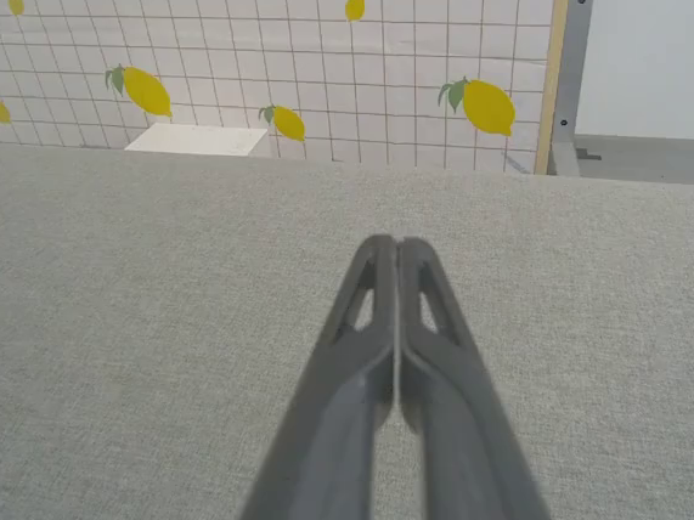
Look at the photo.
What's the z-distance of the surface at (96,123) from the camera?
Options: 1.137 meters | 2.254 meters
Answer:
1.137 meters
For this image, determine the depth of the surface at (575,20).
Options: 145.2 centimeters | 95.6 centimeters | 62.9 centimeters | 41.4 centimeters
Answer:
95.6 centimeters
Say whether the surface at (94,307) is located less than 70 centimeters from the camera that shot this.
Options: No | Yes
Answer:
Yes
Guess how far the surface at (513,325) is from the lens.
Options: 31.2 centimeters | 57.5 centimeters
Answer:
31.2 centimeters
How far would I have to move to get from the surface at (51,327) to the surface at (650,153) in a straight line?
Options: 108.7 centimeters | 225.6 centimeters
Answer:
108.7 centimeters
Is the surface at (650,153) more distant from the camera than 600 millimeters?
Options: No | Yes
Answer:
Yes
